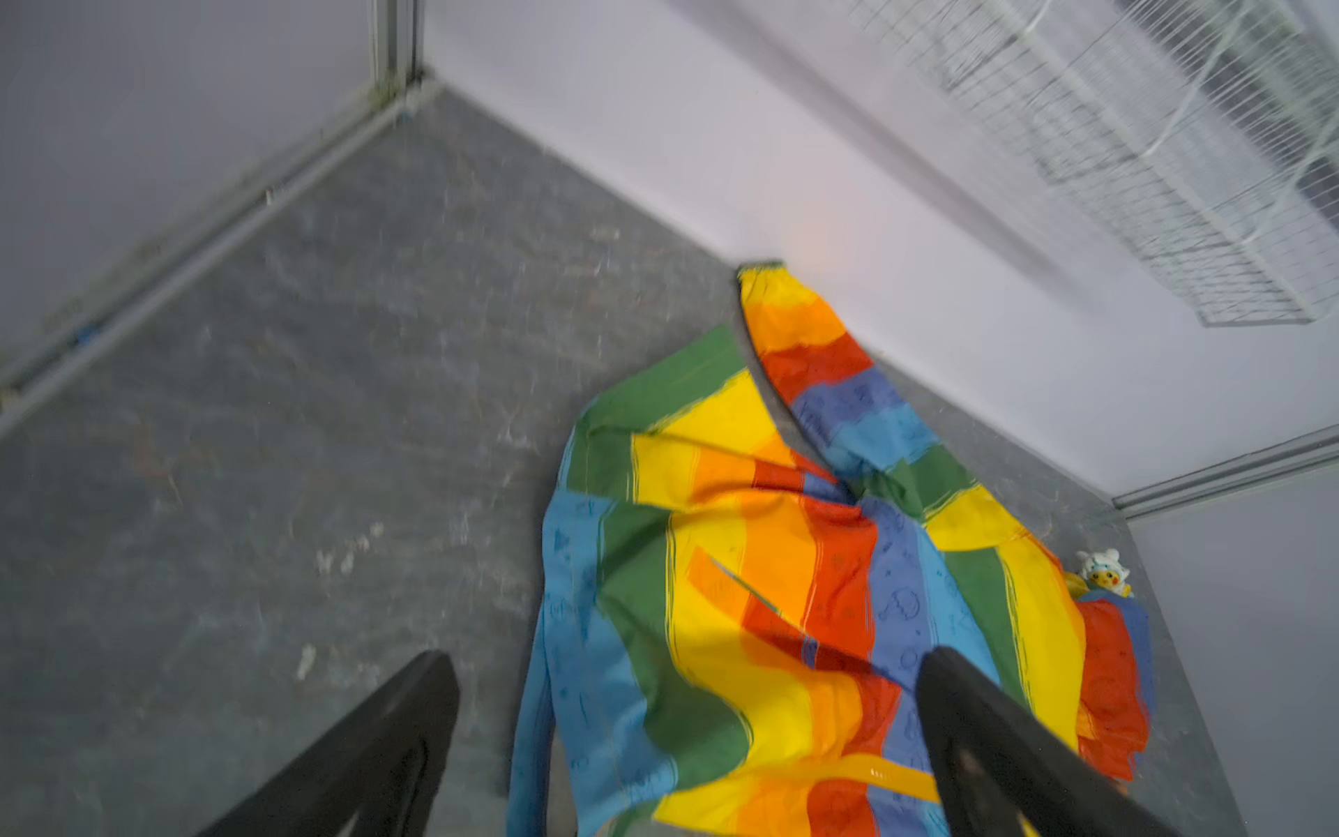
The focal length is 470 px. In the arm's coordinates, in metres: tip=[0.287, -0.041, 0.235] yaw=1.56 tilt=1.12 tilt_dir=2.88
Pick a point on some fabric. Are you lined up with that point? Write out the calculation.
Fabric: pixel (760, 582)
Where the gripper would land, going straight down: (485, 727)
Error right in the picture ≈ 0.175 m
Error up in the picture ≈ 0.087 m
Picture right, in the arm's axes = (cos(yaw), sin(yaw)) = (cos(1.56), sin(1.56)) = (0.011, 1.000)
Picture up, in the arm's axes = (-sin(yaw), cos(yaw)) = (-1.000, 0.011)
Move = error right × picture right + error up × picture up = 0.175 × (0.011, 1.000) + 0.087 × (-1.000, 0.011) = (-0.085, 0.176) m
New position = tip + move = (0.287, -0.041) + (-0.085, 0.176) = (0.202, 0.135) m
Distance to move = √((-0.085)² + 0.176²) = 0.195 m
Lined up (within 0.02 m)? 0.195 ≥ 0.02, so no
